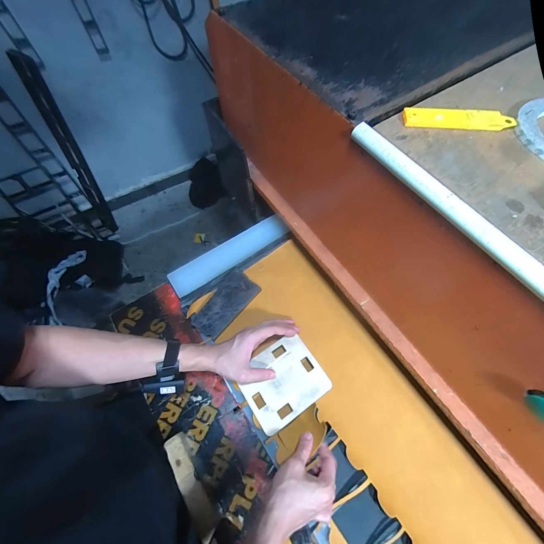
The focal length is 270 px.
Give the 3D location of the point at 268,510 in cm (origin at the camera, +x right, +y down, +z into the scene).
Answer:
(-0.5, 31.4, 36.4)

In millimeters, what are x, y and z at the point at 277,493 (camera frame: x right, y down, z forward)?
(8, 303, 376)

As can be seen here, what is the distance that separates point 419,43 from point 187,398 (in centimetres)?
72.3

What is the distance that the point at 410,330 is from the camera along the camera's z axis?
429 mm

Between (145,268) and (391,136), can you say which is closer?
(391,136)

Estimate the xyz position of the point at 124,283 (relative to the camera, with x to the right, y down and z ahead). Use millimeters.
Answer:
(-890, 68, 1653)

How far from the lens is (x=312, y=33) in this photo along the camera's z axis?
41.5 cm

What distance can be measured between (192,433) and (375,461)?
329 mm

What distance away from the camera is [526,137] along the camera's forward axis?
294 mm

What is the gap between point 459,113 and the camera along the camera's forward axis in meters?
0.30

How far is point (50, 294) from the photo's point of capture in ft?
4.57

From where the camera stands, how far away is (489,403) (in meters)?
0.36

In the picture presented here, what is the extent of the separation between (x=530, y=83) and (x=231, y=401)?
68.8 cm

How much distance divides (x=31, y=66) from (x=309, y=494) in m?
1.63

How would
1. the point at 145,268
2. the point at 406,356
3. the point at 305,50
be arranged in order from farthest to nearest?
the point at 145,268 → the point at 406,356 → the point at 305,50

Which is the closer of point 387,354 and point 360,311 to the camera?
point 360,311

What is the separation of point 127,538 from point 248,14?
0.71 m

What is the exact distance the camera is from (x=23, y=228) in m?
1.57

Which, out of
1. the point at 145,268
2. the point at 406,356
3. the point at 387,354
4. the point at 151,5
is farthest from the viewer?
the point at 145,268

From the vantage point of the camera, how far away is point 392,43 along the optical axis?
0.39 meters

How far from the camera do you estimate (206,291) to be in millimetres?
607

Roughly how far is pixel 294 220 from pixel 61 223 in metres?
1.71

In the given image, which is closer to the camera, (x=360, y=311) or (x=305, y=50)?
(x=305, y=50)
